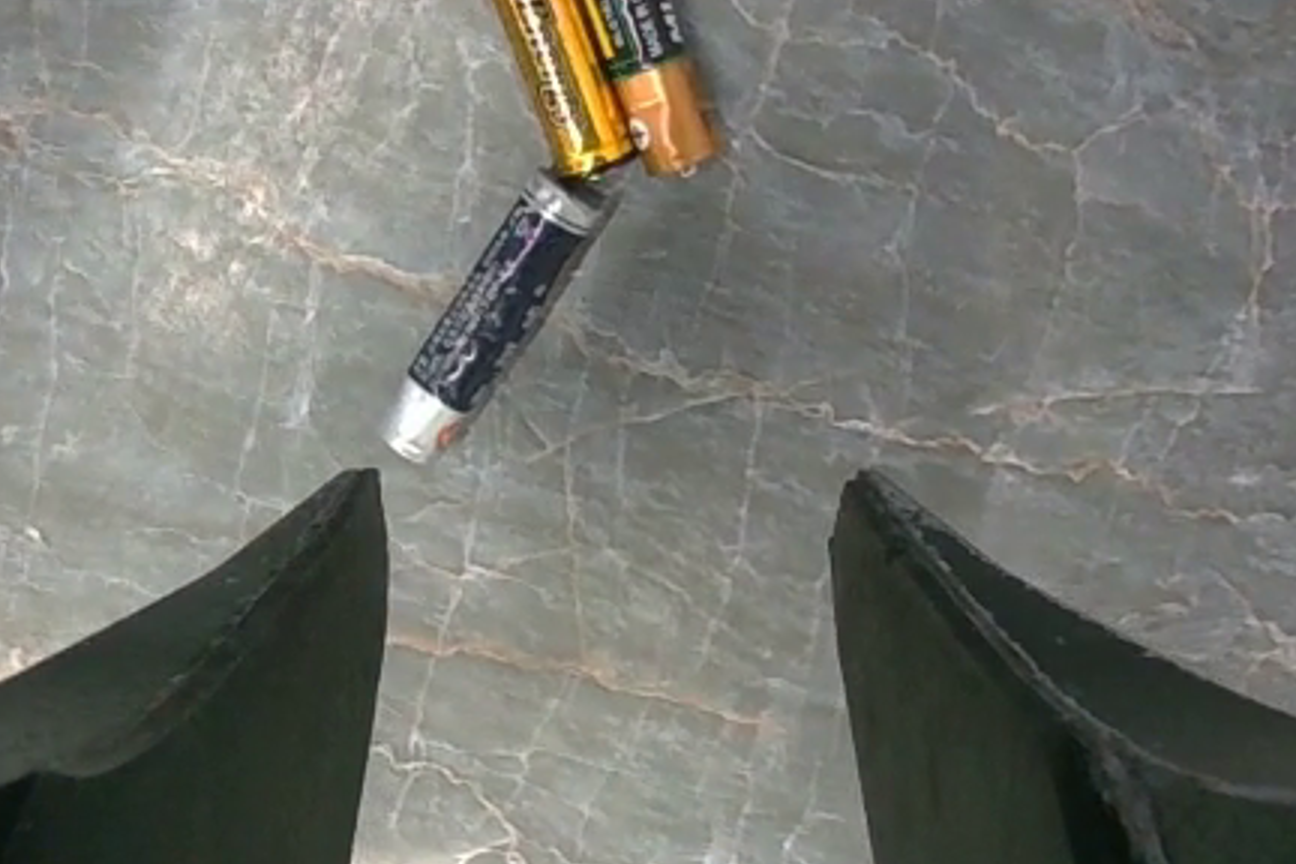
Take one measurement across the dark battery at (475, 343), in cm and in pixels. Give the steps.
True size ~ 4.5 cm
Edge pixels: (402, 457), (581, 180)
Apparent size = sqrt((581 - 402)**2 + (457 - 180)**2) = 330 px
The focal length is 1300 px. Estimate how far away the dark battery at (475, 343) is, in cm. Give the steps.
Depth = focal length * true size / apparent size = 1300 * 4.5 / 330 = 17.7 cm
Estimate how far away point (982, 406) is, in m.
0.172
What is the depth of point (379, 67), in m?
0.167
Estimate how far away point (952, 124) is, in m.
0.163
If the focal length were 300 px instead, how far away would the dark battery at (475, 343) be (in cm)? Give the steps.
Depth = focal length * true size / apparent size = 300 * 4.5 / 330 = 4.1 cm
